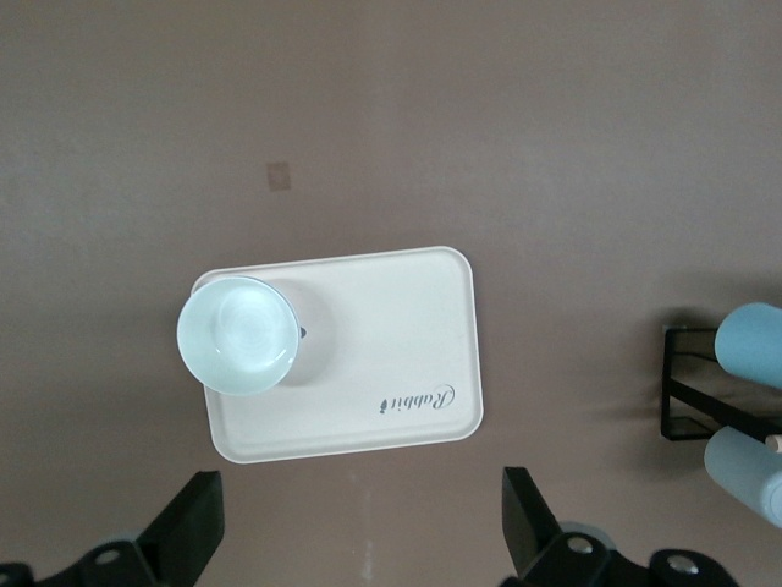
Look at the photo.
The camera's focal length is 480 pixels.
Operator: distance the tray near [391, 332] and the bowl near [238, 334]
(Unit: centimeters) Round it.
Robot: 17 centimeters.
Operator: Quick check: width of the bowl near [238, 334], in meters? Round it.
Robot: 0.12 meters.
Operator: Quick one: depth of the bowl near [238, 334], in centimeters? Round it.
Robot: 51 centimeters.
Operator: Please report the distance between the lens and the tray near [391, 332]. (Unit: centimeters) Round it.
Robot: 53 centimeters.
